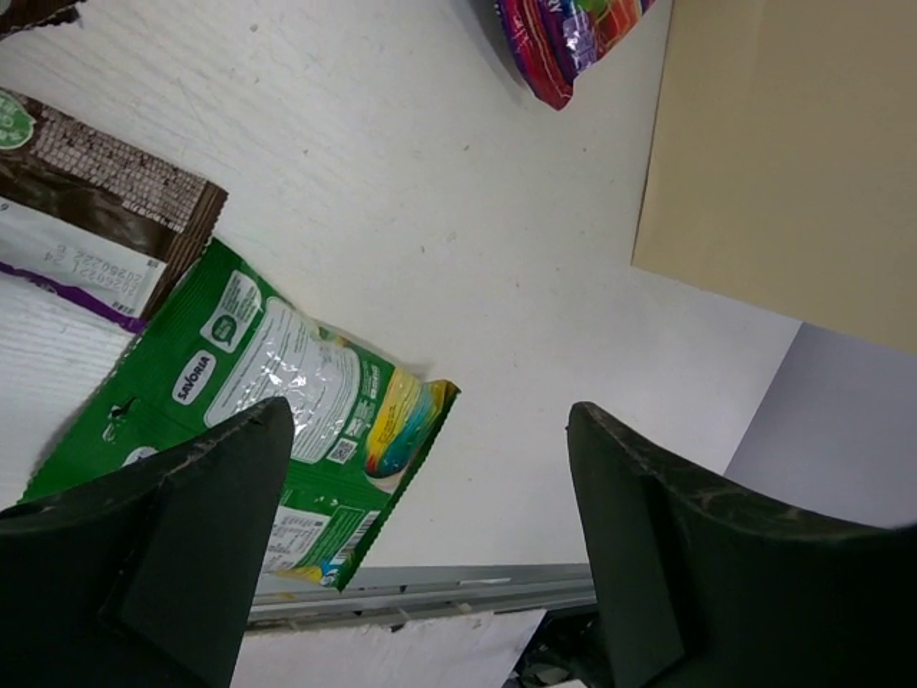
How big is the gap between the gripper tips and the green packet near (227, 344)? 0.102m
